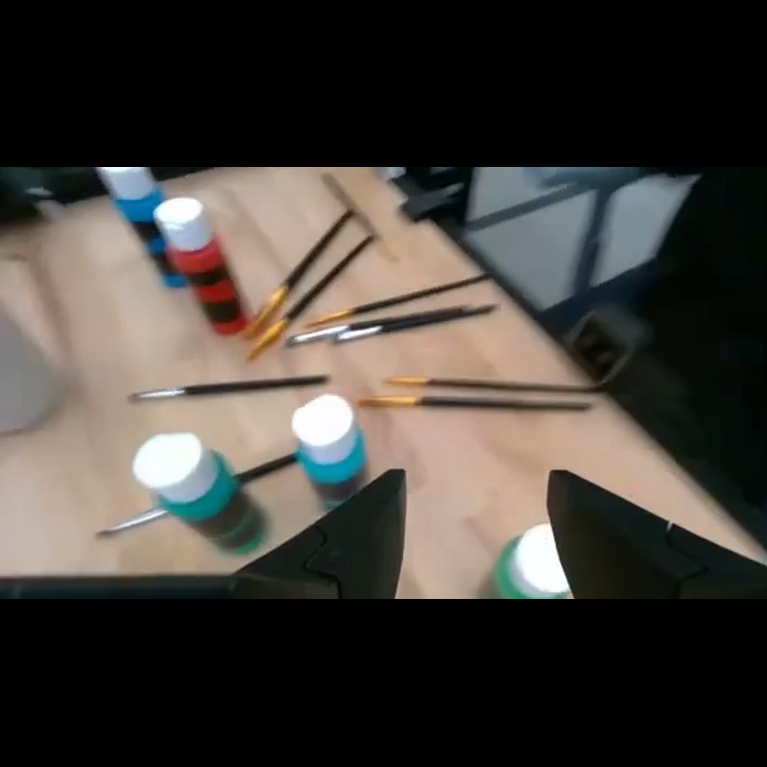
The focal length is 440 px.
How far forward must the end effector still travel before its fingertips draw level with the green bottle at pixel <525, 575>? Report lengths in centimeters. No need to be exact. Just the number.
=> 4
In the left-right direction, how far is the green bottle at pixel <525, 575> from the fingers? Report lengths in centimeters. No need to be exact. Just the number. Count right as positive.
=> +2
